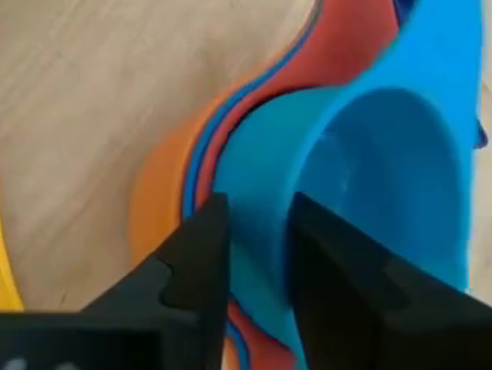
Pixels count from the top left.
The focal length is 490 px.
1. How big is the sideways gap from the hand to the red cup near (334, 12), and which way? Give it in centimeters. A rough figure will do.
About 3 cm right.
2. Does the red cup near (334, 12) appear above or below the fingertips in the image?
In the image, the red cup near (334, 12) is above the fingertips.
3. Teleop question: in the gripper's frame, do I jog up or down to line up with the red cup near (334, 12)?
Go up.
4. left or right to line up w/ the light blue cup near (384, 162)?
right
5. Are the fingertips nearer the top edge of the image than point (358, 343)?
Yes.
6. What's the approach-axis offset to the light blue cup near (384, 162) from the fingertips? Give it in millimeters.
Estimated 38 mm.
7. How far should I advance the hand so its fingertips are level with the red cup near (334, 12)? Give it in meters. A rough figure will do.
Something like 0.06 m.
